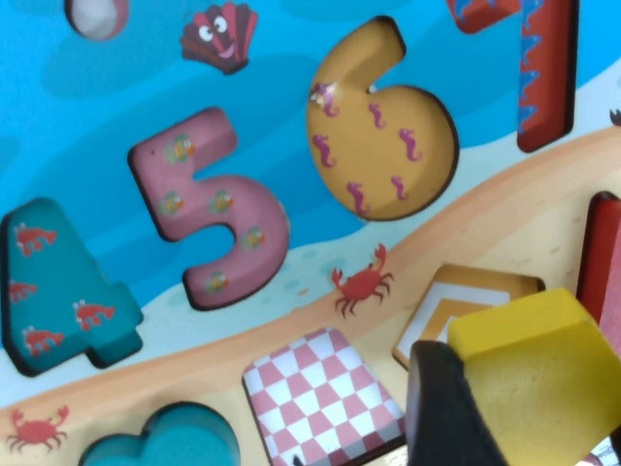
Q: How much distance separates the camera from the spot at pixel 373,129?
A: 0.126 metres
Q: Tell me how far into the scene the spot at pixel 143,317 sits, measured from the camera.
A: 0.130 metres
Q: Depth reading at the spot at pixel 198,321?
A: 0.131 metres
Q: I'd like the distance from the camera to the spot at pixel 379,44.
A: 0.122 metres
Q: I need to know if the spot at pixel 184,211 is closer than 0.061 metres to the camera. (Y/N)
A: N
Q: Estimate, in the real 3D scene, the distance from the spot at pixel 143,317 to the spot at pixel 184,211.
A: 0.026 metres
